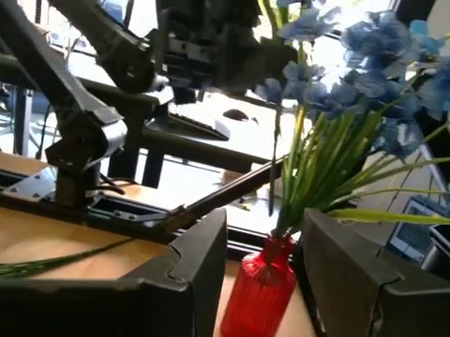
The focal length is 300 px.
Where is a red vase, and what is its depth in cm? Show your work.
Position in the image: (261, 287)
Endpoints: (235, 280), (289, 299)
Size in pixels = √((289 - 235)² + (299 - 280)²) = 57 px
Real size ≈ 5.3 cm
Depth = focal length × real size / size in pixels = 300 × 5.3 / 57 = 27.9 cm
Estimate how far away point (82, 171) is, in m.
0.41
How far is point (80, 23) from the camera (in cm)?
36.5
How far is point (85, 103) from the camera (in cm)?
39.7
